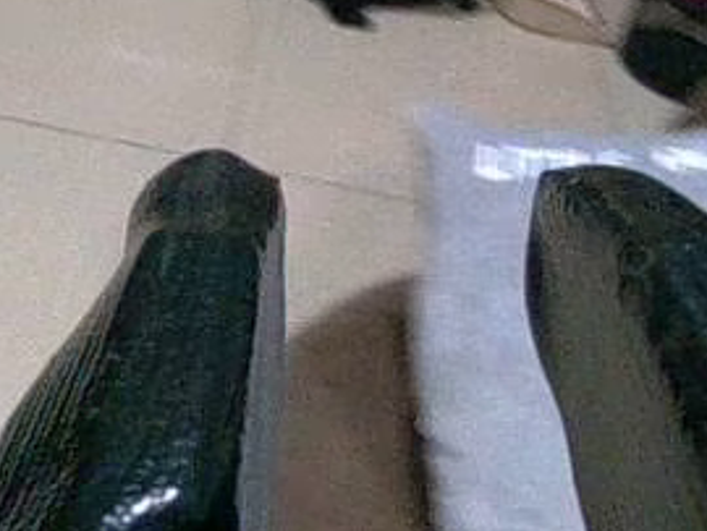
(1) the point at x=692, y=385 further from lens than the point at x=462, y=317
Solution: No.
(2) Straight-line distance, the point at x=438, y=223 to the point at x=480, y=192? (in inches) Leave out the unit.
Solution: 1.0
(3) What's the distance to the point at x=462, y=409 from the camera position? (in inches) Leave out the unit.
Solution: 19.1
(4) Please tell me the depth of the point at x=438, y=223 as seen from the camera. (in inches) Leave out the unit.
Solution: 20.4
